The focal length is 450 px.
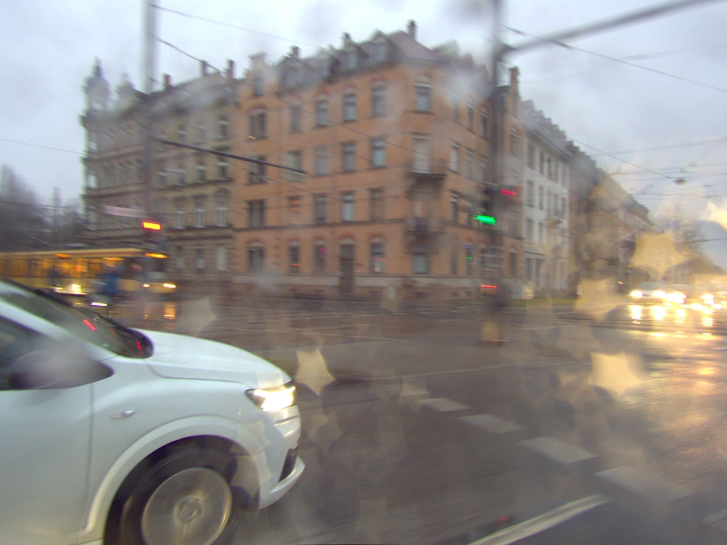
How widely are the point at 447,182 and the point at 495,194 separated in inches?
888

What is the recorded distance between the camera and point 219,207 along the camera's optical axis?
3794 centimetres

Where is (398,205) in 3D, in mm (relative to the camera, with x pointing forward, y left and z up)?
(29541, -2301, 4266)

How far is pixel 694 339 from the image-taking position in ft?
33.0

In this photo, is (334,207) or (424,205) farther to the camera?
(334,207)

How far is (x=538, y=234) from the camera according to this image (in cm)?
4664

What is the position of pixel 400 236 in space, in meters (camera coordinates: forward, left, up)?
(29.51, -2.44, 2.25)

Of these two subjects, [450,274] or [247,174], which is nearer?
[450,274]

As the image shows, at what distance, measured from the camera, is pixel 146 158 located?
14894 mm

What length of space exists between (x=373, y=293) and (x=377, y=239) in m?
3.55

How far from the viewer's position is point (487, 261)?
9.21 meters

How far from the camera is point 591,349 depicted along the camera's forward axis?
28.2 ft

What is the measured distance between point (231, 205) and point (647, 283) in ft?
104

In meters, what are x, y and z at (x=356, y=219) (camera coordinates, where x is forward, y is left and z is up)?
(31.04, 0.53, 3.51)

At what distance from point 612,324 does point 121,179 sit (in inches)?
1776

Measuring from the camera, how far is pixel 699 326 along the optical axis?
13636 millimetres

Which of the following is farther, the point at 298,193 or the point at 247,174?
the point at 247,174

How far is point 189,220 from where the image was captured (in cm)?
3940

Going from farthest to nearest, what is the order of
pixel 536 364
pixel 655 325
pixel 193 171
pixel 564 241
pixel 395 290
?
pixel 564 241, pixel 193 171, pixel 395 290, pixel 655 325, pixel 536 364

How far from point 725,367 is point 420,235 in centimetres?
2286

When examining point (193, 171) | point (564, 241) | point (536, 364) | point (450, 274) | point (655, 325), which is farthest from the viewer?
point (564, 241)

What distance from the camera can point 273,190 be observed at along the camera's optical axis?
34.6 m

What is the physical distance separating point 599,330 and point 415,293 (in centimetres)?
1844
